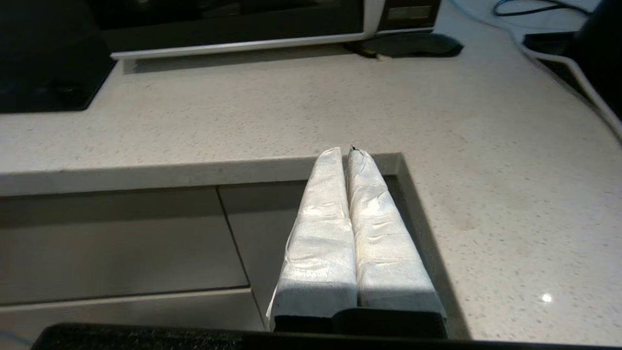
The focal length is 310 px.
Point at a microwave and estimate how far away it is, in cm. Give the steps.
Pixel: (149, 28)
Edge pixels: (99, 29), (431, 29)
Size in the image = 431 - 99 = 332 px
True size: about 47.6 cm
Distance = focal length * true size / size in the image = 310 * 47.6 / 332 = 44.4 cm
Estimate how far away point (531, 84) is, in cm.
40.2
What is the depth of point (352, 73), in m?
0.431
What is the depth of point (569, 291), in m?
0.248
